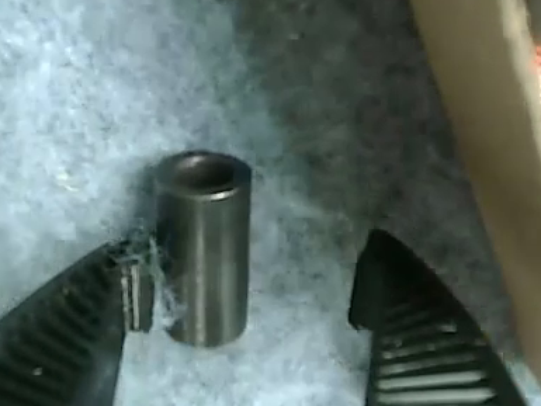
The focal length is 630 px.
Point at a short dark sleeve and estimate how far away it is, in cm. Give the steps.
Position in the image: (201, 266)
Edge pixels: (203, 152), (203, 346)
Apparent size = 346 − 152 = 194 px
True size ≈ 3.6 cm
Distance from the camera = focal length × true size / apparent size = 630 × 3.6 / 194 = 11.7 cm
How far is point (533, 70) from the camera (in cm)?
6.6
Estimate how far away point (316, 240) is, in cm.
12.7
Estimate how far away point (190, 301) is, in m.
0.113
